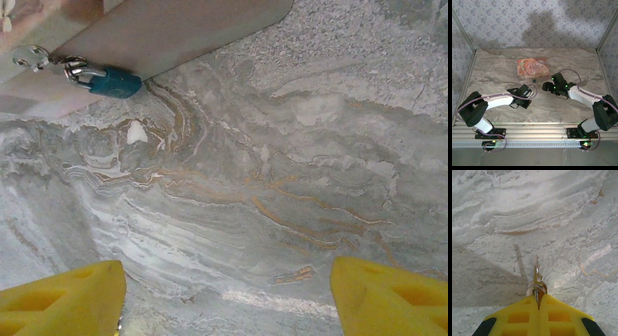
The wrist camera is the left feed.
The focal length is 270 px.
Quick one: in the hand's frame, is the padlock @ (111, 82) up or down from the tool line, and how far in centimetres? 4.6 centimeters up
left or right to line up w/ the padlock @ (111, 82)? left
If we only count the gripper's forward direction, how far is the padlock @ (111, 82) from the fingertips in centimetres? around 10.7 centimeters
